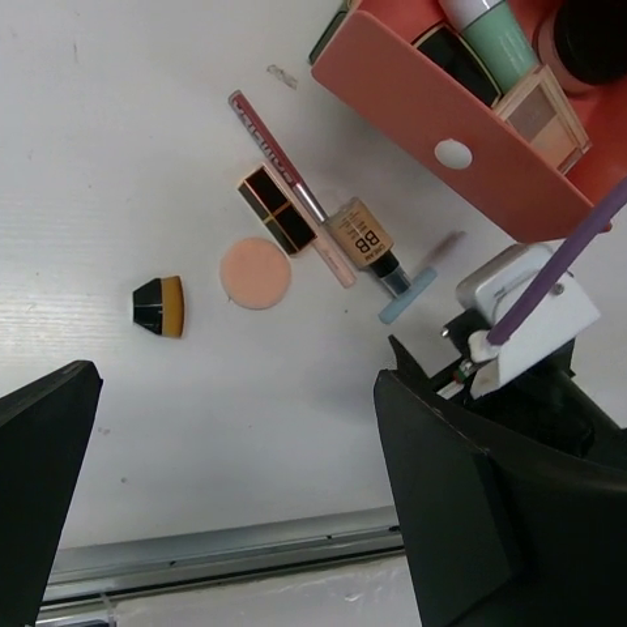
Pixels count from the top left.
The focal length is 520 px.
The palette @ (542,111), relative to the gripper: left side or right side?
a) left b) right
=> b
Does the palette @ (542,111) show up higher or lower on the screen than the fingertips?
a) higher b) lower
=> a
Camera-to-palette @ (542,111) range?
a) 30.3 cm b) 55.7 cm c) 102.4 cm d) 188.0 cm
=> a
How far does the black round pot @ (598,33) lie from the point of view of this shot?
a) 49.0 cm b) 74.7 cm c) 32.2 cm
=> c
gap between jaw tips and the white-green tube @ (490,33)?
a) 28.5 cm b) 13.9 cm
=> a
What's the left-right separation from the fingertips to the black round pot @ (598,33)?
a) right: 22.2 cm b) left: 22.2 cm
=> a
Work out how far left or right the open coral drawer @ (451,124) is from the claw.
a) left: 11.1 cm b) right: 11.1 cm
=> b
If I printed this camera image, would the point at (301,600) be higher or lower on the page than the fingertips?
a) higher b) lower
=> b
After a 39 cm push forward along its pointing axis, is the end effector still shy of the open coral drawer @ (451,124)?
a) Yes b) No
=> b
